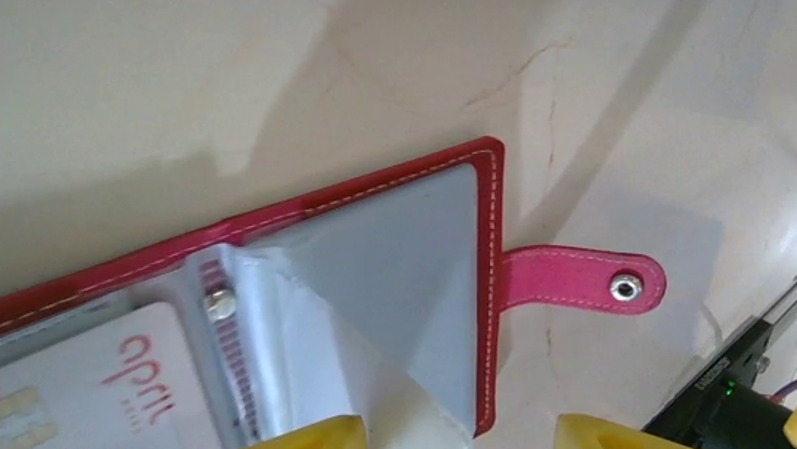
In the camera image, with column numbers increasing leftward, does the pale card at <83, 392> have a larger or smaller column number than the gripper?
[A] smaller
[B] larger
B
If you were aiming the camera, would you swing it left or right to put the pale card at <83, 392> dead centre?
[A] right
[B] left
B
